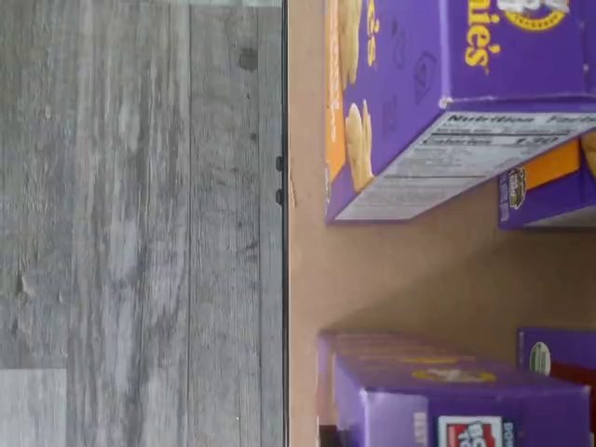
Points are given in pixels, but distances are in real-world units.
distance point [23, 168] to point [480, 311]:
11.9 inches
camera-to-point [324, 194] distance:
12.6 inches
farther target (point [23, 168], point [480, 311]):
point [23, 168]
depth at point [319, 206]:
12.6 inches
